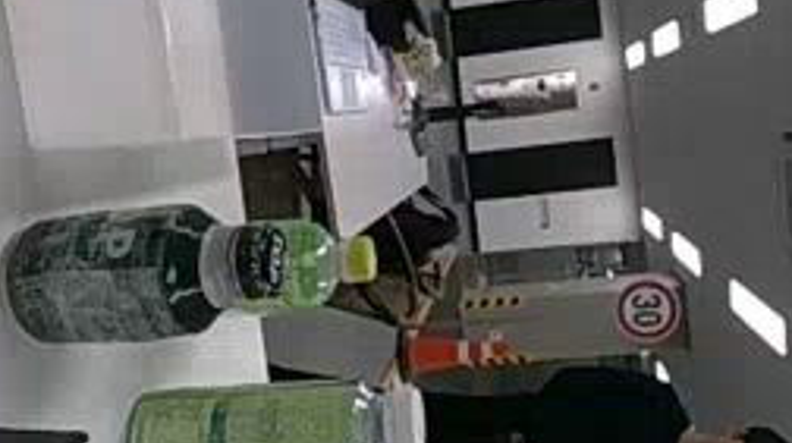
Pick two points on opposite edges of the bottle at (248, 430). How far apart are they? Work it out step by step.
Real size ≈ 18.4 cm
Edges: (126, 435), (421, 424)
Size in pixels = sqrt((421 - 126)^2 + (435 - 424)^2) = 295 px
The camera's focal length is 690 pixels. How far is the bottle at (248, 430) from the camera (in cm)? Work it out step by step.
Distance = focal length * real size / size in pixels = 690 * 18.4 / 295 = 43.0 cm
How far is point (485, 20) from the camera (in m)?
7.523
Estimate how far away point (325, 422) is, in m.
0.412
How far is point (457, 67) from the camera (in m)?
7.713
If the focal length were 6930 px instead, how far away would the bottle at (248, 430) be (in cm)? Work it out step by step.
Distance = focal length * real size / size in pixels = 6930 * 18.4 / 295 = 432.2 cm
